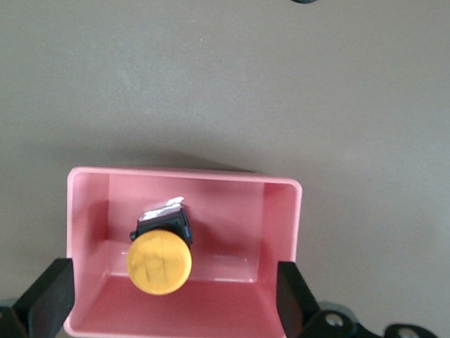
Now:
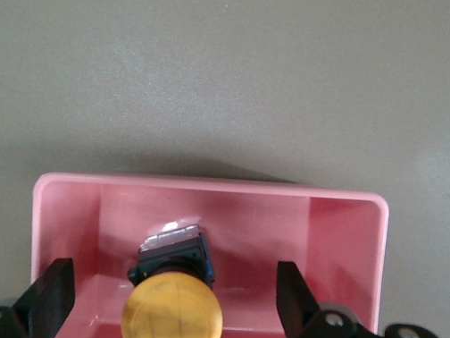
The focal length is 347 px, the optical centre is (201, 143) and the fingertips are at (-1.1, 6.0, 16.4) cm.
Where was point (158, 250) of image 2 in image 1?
[151, 220]
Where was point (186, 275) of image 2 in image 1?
[168, 232]
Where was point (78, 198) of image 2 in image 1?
[94, 183]
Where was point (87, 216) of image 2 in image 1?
[100, 196]
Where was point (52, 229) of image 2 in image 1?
[79, 206]
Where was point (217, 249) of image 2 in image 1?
[195, 221]
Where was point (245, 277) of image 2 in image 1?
[215, 241]
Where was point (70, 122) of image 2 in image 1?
[86, 128]
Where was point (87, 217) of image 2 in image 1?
[101, 197]
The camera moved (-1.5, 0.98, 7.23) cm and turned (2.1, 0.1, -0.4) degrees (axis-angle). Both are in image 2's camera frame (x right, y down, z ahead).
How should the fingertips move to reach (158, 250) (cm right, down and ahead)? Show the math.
Same point in image 1: (151, 220)
Lens distortion: small
Without the rotation = (151, 220) rotated by (-2.1, -0.1, 0.4) degrees = (149, 233)
Shift in y = 233 - 250 = -17 px
Pixels from centre = 233 - 143 = 90 px
Depth = (focal length · move down - pixels from centre · move ahead) / shift = (347 · 0.98 - 90 · 7.23) / (-17) = (340.06 - 650.7) / (-17) = -310.64 / (-17) = 18.3 cm
Right of the camera = (x - centre x) · depth / focal length = (158 - 201) · 18.3 / 347 = -2.3 cm
Down from the camera = (y - centre y) · depth / focal length = (250 - 143) · 18.3 / 347 = 5.6 cm
From the fingertips = (right, down, depth) - fingertips = (-2.3, 5.6, 18.3) - (-1.1, 6.0, 16.4) = (-1.2, -0.4, 1.9) cm
If I closed now, would that point be between the fingertips? no
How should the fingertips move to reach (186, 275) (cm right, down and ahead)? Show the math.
Same point in image 1: (168, 232)
Lens distortion: small
Without the rotation = (168, 232) rotated by (-2.1, -0.1, 0.4) degrees = (166, 245)
Shift in y = 245 - 275 = -30 px
Pixels from centre = 245 - 143 = 102 px
Depth = (focal length · move down - pixels from centre · move ahead) / shift = (347 · 0.98 - 102 · 7.23) / (-30) = (340.06 - 737.46) / (-30) = -397.4 / (-30) = 13.2 cm
Right of the camera = (x - centre x) · depth / focal length = (186 - 201) · 13.2 / 347 = -0.6 cm
Down from the camera = (y - centre y) · depth / focal length = (275 - 143) · 13.2 / 347 = 5.0 cm
From the fingertips = (right, down, depth) - fingertips = (-0.6, 5.0, 13.2) - (-1.1, 6.0, 16.4) = (0.5, -1.0, -3.2) cm
If I closed now, would that point be between the fingertips? maybe
